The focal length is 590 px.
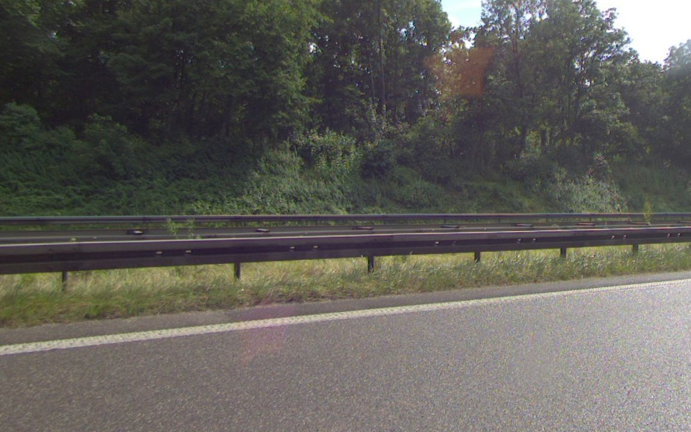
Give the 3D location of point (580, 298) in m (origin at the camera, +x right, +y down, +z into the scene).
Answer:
(3.08, 1.04, 7.61)

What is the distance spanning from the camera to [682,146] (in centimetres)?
5526

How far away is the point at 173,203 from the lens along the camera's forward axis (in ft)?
100

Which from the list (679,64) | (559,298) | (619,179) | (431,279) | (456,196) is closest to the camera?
(559,298)

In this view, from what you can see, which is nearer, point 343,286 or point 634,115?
point 343,286

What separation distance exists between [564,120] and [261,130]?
2844cm

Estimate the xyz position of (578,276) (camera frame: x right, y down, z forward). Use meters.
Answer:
(3.84, 0.95, 9.51)

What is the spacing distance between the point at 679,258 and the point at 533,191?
33520 mm

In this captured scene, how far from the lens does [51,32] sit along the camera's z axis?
3693 centimetres

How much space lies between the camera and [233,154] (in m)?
35.4

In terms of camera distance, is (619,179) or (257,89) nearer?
(257,89)

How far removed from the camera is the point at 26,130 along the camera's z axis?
31.4 meters

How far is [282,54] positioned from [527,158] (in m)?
22.5

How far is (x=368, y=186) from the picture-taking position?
3649 centimetres

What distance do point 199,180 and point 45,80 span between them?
584 inches

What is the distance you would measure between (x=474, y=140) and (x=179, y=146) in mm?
27695

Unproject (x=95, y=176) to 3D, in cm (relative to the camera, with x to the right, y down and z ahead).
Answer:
(-1233, -190, 3035)

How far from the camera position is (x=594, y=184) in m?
46.7

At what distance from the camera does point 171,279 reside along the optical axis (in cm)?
752

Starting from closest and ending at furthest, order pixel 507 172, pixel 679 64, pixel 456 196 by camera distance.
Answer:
pixel 456 196 < pixel 507 172 < pixel 679 64

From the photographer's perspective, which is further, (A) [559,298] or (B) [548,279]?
(B) [548,279]

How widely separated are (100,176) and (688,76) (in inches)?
2051

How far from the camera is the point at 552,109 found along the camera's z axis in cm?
5476
